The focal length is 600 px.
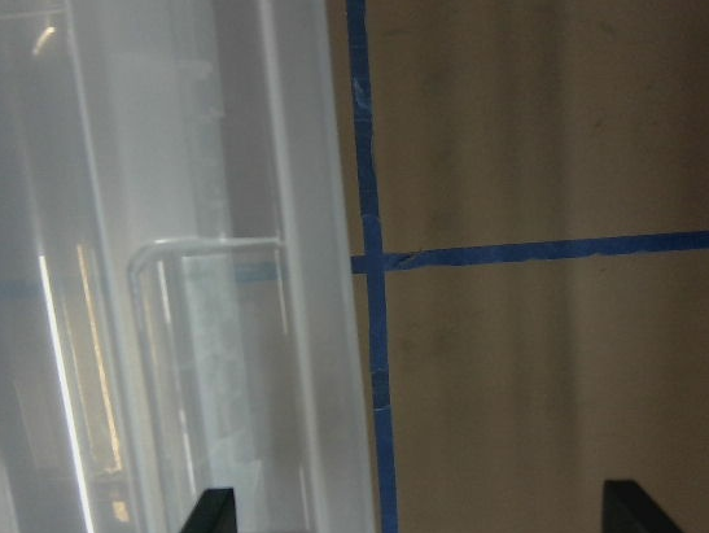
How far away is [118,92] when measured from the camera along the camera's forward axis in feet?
1.047

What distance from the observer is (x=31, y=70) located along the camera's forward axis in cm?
31.8

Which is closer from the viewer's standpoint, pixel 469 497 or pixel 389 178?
pixel 389 178

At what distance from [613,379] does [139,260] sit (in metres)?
0.275

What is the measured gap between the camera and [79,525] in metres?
0.357

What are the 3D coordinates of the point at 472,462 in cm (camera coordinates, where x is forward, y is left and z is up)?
(35.0, -6.9, -11.5)

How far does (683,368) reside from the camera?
1.116 ft

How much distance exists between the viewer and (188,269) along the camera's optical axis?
33.3 cm

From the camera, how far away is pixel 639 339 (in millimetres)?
338

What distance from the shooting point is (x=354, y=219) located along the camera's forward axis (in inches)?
12.96

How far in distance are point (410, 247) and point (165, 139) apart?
0.467 ft

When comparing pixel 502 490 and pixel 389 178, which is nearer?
pixel 389 178

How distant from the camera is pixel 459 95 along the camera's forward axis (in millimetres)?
319

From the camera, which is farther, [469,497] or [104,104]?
[469,497]

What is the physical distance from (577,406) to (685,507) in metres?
0.095

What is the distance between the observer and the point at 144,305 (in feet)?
1.105

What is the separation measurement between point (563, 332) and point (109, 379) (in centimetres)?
25.8

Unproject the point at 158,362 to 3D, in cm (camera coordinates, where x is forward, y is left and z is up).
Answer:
(34.1, 11.0, -5.4)

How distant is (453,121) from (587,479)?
0.731 ft

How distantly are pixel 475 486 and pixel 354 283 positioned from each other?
0.142m

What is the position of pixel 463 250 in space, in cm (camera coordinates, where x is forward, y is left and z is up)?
(33.1, -6.0, 0.9)
